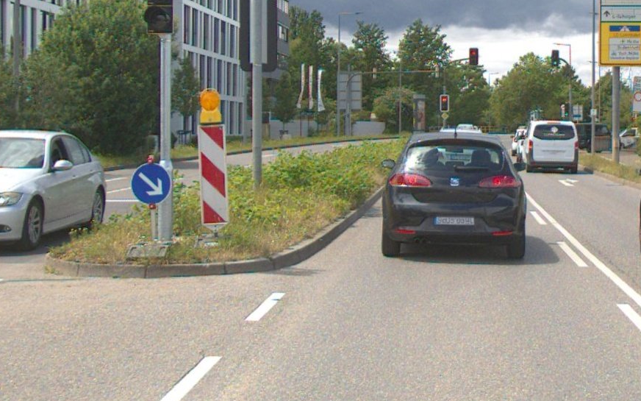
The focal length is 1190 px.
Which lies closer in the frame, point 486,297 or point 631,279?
point 486,297

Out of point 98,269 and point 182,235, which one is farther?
point 182,235

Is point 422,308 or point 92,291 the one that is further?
point 92,291

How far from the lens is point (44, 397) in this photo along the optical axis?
7120 mm

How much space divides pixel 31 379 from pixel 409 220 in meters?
6.48

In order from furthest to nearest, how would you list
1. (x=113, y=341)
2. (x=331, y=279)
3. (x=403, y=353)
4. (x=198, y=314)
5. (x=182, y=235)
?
(x=182, y=235)
(x=331, y=279)
(x=198, y=314)
(x=113, y=341)
(x=403, y=353)

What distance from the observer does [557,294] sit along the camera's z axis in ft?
35.9

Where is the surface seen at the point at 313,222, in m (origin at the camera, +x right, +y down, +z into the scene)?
(-0.08, 0.28, 15.81)

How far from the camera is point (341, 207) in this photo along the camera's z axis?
1830 centimetres

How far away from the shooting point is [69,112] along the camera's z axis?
42.1 metres

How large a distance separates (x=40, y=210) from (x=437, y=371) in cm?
919

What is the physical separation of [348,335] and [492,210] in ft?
15.5

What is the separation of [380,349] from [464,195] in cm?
505

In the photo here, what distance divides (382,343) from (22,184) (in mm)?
8507

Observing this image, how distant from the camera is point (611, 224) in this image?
19.1 m

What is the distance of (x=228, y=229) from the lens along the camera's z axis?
43.3 feet

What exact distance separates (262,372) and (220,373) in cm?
25

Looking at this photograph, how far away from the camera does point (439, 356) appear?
26.4 feet

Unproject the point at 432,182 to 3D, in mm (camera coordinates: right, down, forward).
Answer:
(1267, -191, 13410)

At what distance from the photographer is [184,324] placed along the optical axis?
9513 millimetres

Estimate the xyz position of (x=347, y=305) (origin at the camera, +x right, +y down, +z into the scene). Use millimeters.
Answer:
(234, 858, 10341)

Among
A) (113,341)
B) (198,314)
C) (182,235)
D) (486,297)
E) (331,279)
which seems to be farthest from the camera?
(182,235)

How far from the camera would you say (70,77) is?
36.6m
